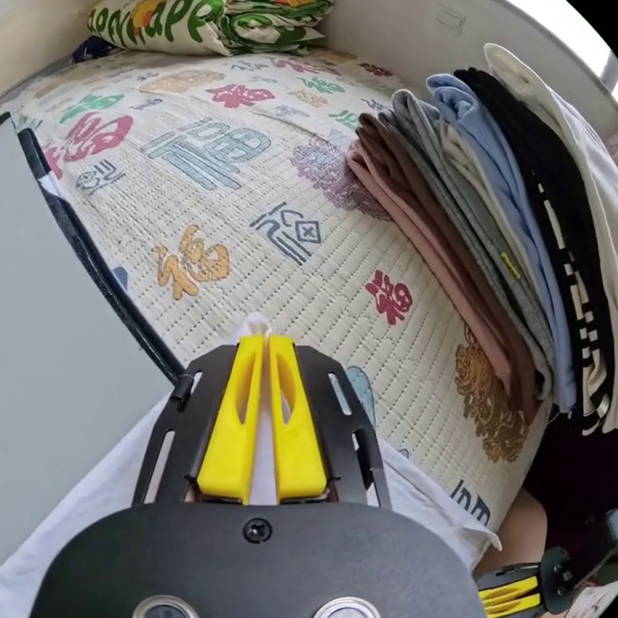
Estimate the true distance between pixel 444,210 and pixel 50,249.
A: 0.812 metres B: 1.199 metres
A: 0.812 metres
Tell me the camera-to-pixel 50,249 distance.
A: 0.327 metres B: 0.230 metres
A: 0.327 metres
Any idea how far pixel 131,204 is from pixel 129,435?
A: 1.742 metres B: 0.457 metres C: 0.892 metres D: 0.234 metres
B: 0.457 metres
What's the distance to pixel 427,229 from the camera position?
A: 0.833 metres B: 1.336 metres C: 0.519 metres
C: 0.519 metres
